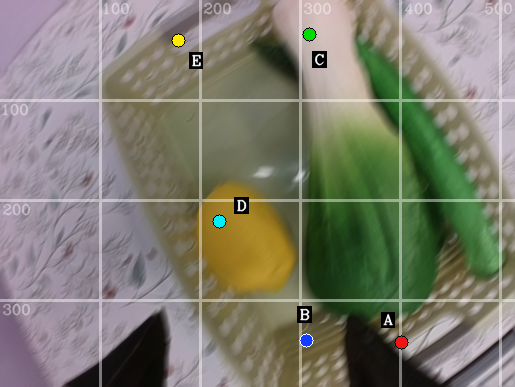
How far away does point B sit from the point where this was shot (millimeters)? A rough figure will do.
~212 millimetres

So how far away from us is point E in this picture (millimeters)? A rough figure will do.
~184 millimetres

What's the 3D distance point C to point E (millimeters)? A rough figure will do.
~99 millimetres

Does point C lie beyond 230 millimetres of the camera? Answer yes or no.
No

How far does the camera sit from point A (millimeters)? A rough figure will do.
~153 millimetres

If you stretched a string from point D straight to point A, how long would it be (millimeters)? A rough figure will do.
~155 millimetres

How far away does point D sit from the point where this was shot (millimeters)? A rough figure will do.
~179 millimetres

